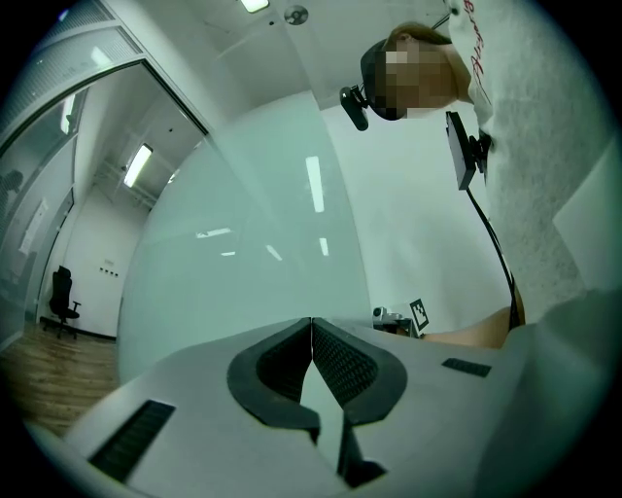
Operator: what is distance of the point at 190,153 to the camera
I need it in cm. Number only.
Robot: 71.7
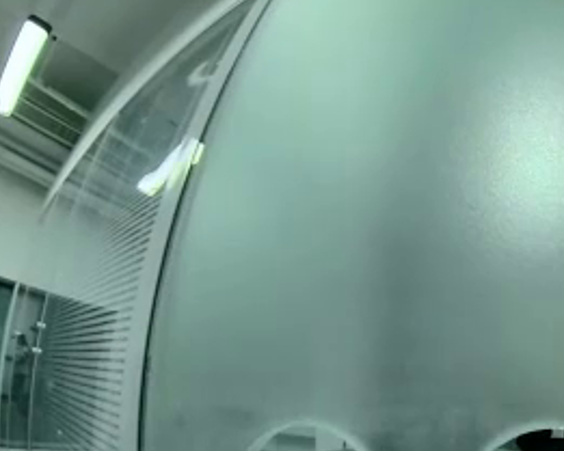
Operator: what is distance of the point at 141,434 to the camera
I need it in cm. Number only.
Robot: 50.0
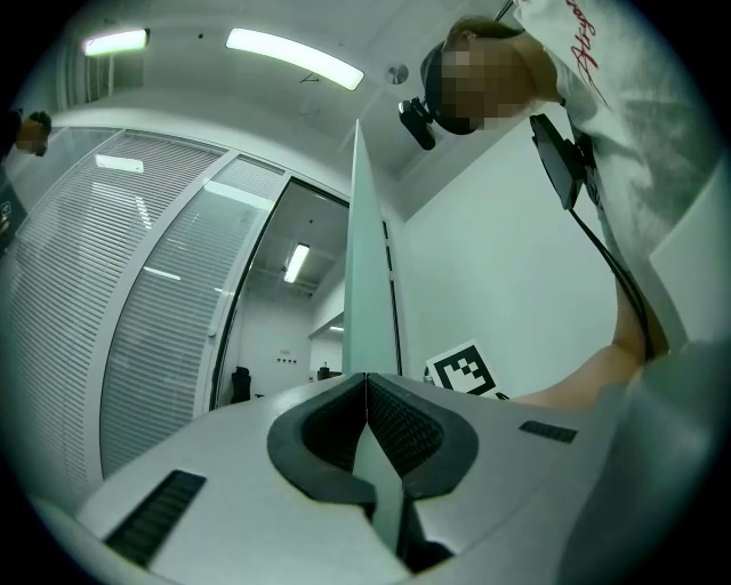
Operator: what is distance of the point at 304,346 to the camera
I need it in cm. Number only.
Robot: 397.6
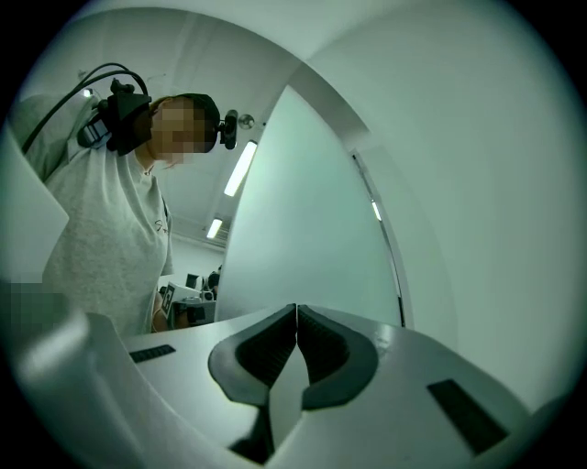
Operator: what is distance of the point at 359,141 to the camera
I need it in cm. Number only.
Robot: 113.3
